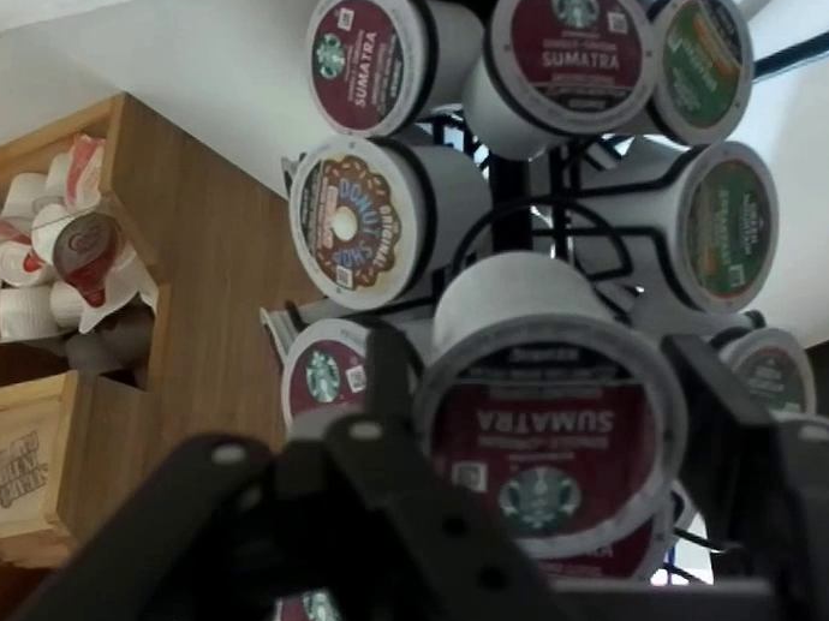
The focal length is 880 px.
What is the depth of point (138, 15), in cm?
34.2
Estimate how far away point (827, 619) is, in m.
0.079
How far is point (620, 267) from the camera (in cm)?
25.0
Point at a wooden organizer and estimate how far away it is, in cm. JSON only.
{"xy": [197, 214], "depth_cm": 41.9}
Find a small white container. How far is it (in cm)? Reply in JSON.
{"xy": [394, 40], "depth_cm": 26.3}
